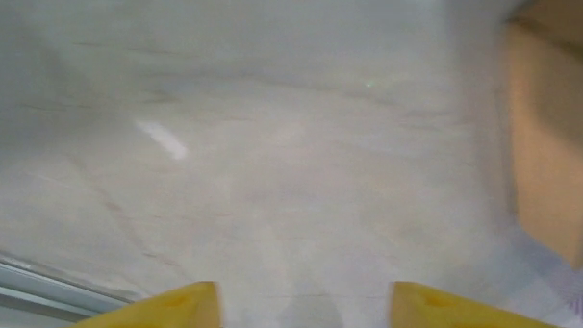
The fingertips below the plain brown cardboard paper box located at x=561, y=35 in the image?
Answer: Yes.
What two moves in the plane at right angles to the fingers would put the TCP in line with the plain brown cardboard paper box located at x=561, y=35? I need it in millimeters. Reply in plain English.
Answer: 82 millimeters to the right and 56 millimeters up, then it's aligned.
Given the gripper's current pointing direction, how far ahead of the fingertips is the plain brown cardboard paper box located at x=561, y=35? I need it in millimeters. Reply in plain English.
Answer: Approximately 56 millimeters.
